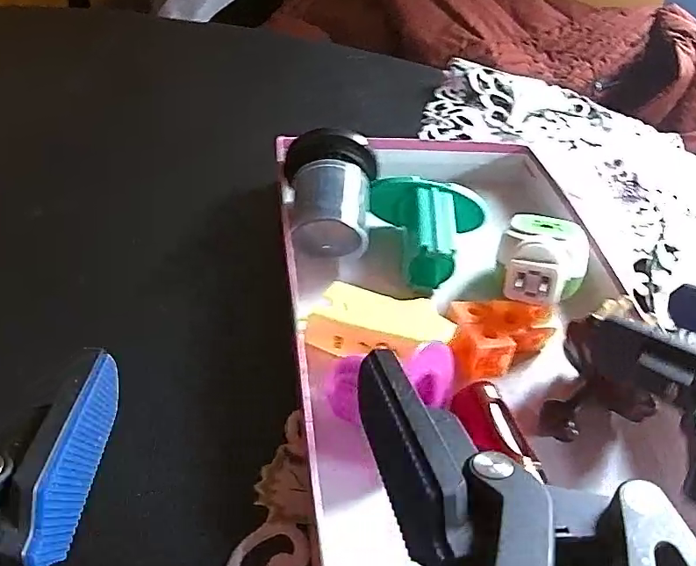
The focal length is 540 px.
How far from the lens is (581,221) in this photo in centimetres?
31.9

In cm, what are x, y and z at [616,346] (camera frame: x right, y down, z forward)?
(11.8, 3.0, 21.3)

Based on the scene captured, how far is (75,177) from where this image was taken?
0.326 meters

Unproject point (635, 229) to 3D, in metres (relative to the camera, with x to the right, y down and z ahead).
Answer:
(0.232, -0.034, 0.386)

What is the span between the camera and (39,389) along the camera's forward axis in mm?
218

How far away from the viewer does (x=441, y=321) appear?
9.74 inches

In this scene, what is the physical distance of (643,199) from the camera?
16.30 inches

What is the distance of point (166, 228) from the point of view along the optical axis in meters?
0.307

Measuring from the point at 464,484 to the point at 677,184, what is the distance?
1.610 ft

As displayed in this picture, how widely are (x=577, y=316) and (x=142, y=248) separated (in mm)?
257

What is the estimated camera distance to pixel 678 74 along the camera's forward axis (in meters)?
0.641

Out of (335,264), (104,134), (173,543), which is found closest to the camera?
(173,543)

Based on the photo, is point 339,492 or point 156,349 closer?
point 339,492

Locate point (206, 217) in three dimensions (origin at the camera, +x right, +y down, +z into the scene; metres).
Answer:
(-0.086, -0.039, 0.318)

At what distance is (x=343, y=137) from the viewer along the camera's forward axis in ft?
0.970

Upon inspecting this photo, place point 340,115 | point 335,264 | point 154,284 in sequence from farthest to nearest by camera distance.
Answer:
point 340,115 → point 335,264 → point 154,284

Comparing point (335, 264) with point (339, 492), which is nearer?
point (339, 492)

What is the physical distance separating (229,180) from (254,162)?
0.028 metres

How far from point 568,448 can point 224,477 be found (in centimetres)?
16.0

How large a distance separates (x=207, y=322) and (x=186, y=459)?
0.249 feet

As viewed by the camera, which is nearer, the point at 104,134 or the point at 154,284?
the point at 154,284

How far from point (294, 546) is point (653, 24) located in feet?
2.964

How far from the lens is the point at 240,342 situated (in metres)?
0.260
